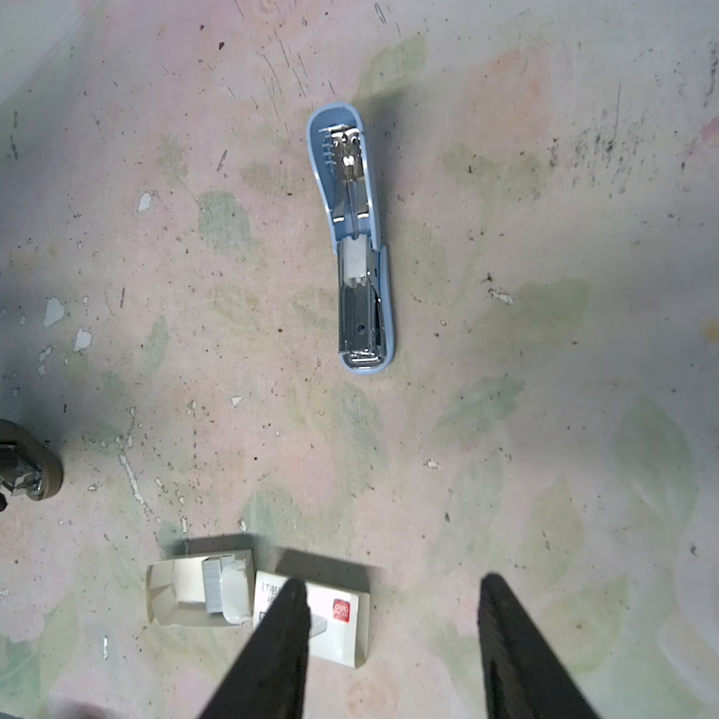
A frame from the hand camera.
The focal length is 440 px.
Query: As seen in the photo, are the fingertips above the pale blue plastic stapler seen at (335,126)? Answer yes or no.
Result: No.
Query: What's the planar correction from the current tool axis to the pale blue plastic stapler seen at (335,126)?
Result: Go 2.0 cm to the left and 8.3 cm up.
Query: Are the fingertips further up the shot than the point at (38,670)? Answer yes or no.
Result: Yes.
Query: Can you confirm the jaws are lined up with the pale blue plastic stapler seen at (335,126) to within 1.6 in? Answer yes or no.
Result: no
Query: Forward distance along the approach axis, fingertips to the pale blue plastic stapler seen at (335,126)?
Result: Estimated 15.4 cm.
